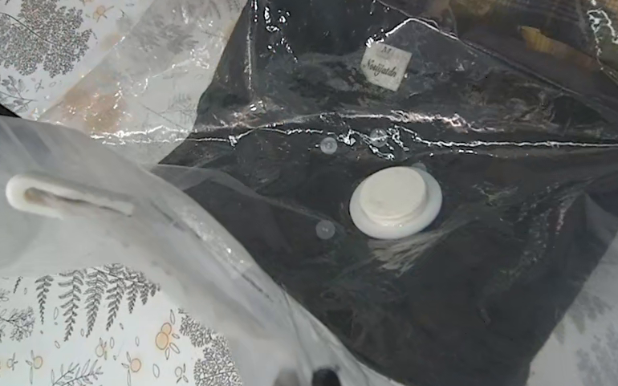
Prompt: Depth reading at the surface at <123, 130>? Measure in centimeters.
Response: 46.8

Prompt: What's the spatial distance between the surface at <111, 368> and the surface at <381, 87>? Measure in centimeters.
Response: 26.5

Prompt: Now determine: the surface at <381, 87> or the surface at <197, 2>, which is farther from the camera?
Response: surface at <197, 2>

